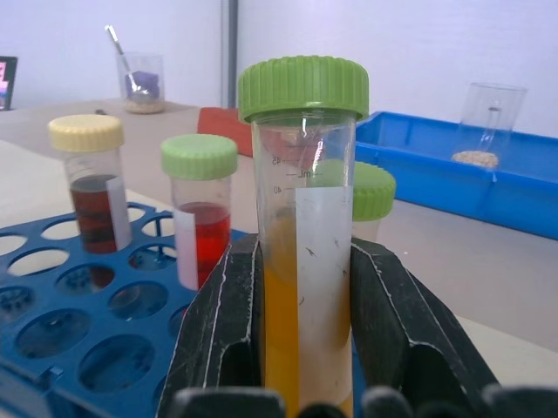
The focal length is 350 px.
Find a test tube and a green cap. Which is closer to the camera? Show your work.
Test tube: at (302, 104), depth ≈ 7.3 cm
Green cap: at (196, 156), depth ≈ 14.9 cm
Compare the depths: 7.3 < 14.9
Closer: test tube
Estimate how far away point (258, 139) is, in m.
0.083
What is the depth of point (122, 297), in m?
0.176
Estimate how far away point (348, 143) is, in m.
0.082
